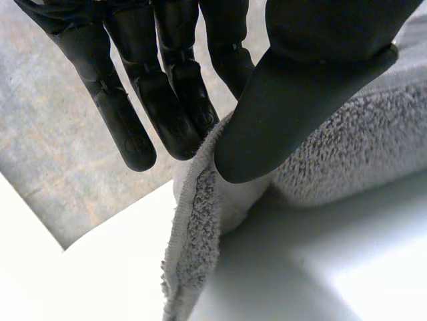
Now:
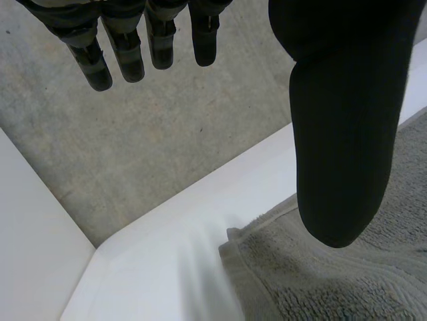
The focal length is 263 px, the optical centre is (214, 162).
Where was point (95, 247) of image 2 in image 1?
[65, 248]
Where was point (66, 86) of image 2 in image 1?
[33, 77]
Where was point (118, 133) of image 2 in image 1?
[90, 127]
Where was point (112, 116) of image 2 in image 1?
[83, 110]
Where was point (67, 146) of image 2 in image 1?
[33, 140]
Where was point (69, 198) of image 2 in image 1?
[36, 197]
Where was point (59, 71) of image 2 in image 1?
[26, 60]
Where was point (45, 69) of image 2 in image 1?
[10, 58]
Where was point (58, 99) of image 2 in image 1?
[24, 91]
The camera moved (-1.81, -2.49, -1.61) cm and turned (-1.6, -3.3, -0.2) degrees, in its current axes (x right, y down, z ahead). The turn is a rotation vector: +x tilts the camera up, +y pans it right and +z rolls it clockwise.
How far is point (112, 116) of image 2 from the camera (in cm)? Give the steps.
In image 1: (83, 110)
Lens distortion: small
With the camera's turn undone = (83, 110) rotated by (1.6, 3.3, 0.2) degrees = (101, 103)
Parallax in y = 103 - 116 = -13 px
Pixels from centre = 103 - 162 = -59 px
Depth = (focal length · move down - pixels from centre · move ahead) / parallax = (263 · (-2.49) - (-59) · (-1.61)) / (-13) = (-654.87 - 94.99) / (-13) = -749.86 / (-13) = 57.7 cm
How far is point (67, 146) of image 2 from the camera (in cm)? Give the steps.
In image 1: (33, 140)
Lens distortion: small
With the camera's turn undone = (33, 140) rotated by (1.6, 3.3, 0.2) degrees = (54, 133)
Parallax in x = 54 - 67 = -13 px
Pixels from centre = 54 - 214 = -160 px
Depth = (focal length · move right - pixels from centre · move ahead) / parallax = (263 · (-1.81) - (-160) · (-1.61)) / (-13) = (-476.03 - 257.6) / (-13) = -733.63 / (-13) = 56.4 cm
